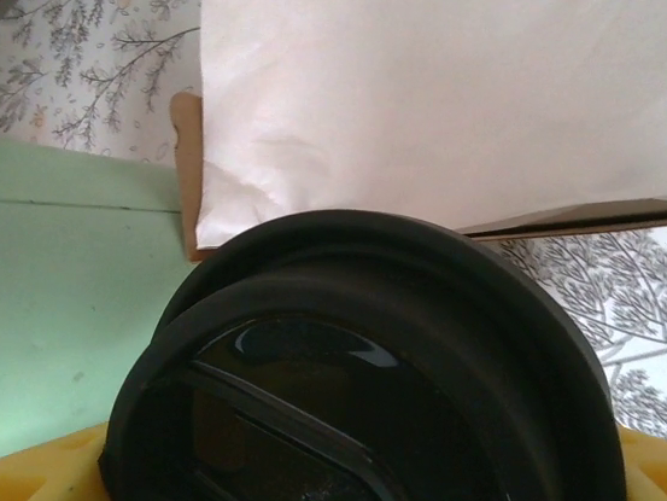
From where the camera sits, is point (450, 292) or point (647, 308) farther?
point (647, 308)

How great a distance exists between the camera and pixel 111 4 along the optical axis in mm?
262

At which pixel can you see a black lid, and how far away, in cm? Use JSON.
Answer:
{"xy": [373, 384], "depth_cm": 6.6}

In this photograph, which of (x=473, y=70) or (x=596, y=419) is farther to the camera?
(x=473, y=70)

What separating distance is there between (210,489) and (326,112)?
116 mm

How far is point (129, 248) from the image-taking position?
0.144 m

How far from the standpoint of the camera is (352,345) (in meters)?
0.066

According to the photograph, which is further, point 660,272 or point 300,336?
point 660,272

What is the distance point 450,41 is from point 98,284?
12.1 cm

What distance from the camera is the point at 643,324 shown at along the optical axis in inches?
5.91

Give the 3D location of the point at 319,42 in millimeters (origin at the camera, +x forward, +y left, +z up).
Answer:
(154, 5, 67)

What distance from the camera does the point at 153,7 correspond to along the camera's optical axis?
247 mm

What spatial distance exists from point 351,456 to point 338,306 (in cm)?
2.2

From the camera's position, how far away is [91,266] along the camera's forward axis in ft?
0.432

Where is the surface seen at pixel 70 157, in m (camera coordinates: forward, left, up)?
(0.158, 0.088, 0.031)

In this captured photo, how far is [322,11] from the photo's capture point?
15.2 cm

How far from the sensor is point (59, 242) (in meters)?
0.126
